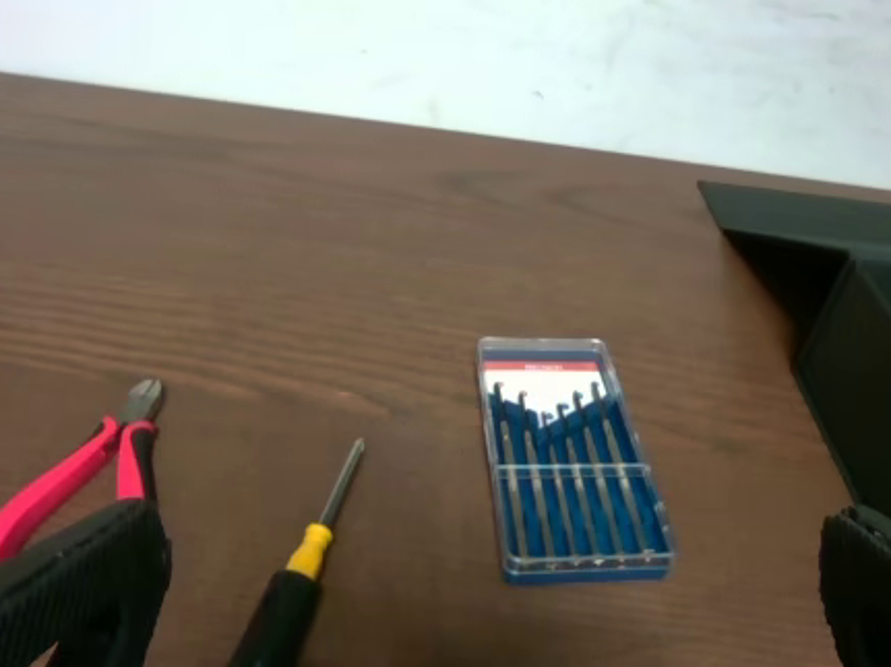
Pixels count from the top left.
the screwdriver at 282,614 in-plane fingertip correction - left: 7.3cm and down: 12.2cm
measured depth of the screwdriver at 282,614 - 22.6cm
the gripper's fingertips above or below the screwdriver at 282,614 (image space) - above
